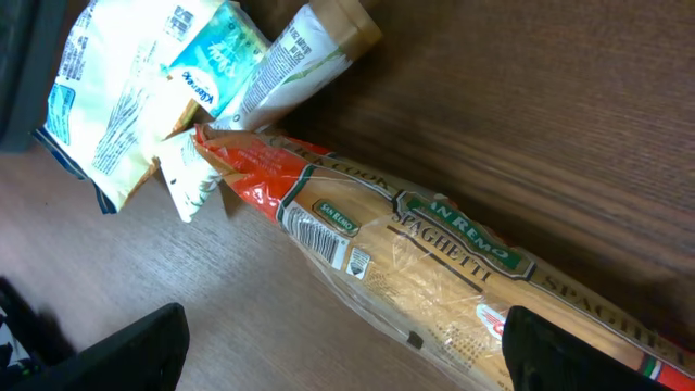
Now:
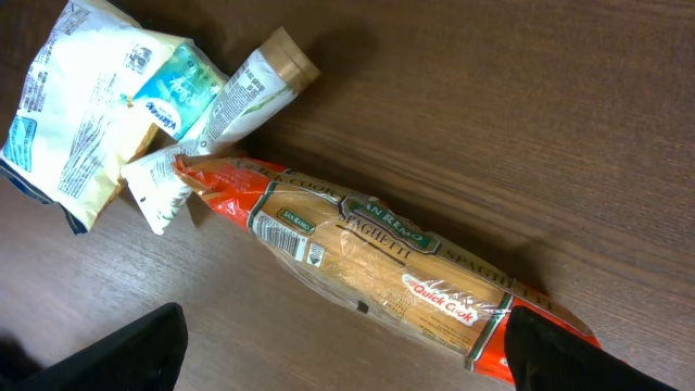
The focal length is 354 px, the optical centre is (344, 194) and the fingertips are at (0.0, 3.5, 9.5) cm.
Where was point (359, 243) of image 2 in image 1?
[418, 254]
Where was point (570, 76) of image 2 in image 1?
out of view
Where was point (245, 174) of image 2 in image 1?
[278, 153]
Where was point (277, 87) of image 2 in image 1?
[326, 50]
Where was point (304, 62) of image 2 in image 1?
[363, 19]
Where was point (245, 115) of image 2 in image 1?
[287, 84]
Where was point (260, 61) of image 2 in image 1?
[307, 17]
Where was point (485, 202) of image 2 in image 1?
[604, 212]
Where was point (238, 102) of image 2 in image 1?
[278, 68]
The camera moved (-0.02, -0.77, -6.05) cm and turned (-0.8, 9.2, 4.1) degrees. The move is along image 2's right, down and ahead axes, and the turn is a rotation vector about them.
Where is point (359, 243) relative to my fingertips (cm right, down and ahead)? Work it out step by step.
Same point in image 1: (418, 254)
Lens distortion: small
With the camera's turn undone = (418, 254) rotated by (0.8, -9.2, -4.1) degrees = (364, 244)
Parallax in x = 364 - 359 = 5 px, too small to triangulate
Depth: about 23.4 cm
Right of the camera = (x - centre x) * depth / focal length = (359 - 344) * 23.4 / 354 = 1.0 cm
Down from the camera = (y - centre y) * depth / focal length = (243 - 194) * 23.4 / 354 = 3.2 cm
Offset = (right, down, depth) - fingertips = (1.0, 3.2, 23.4) - (0.0, 3.5, 9.5) = (1.0, -0.3, 13.9) cm
Is that point where the fingertips would close? no
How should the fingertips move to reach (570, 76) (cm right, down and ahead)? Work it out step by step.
Same point in image 1: out of view, so can't triangulate
Depth: about 25.1 cm
Right of the camera: about 16.3 cm
Down from the camera: about -8.5 cm
Offset = (right, down, depth) - fingertips = (16.3, -8.5, 25.1) - (0.0, 3.5, 9.5) = (16.3, -12.0, 15.6) cm
Is that point where the fingertips would close? no
